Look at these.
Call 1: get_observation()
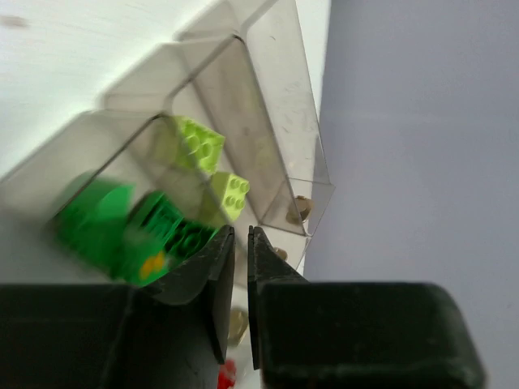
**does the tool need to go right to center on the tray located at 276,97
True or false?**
true

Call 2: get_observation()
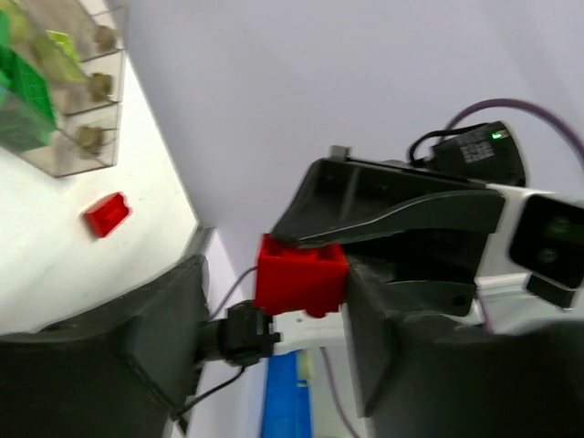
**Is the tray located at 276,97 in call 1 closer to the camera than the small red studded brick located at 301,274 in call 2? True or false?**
false

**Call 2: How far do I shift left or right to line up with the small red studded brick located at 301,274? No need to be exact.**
right: 0.01 metres

